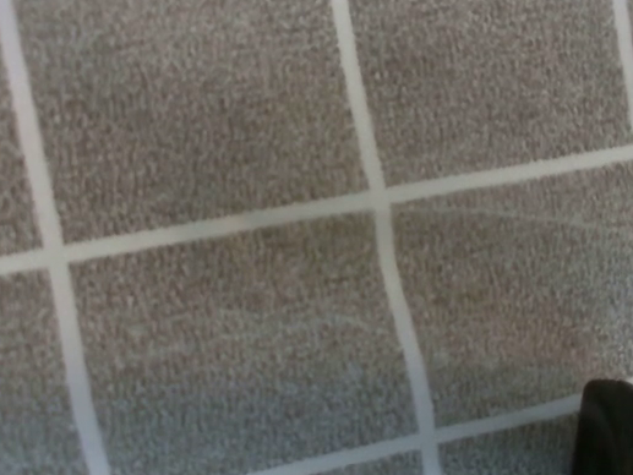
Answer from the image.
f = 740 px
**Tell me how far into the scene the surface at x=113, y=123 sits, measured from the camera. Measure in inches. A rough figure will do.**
5 in

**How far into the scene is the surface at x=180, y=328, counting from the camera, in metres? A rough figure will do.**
0.12 m

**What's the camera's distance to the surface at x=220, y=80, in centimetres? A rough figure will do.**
12 cm

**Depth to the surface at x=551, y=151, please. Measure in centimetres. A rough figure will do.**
14 cm

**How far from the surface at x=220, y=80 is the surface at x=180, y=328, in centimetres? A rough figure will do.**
4 cm

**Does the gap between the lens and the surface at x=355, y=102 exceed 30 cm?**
no

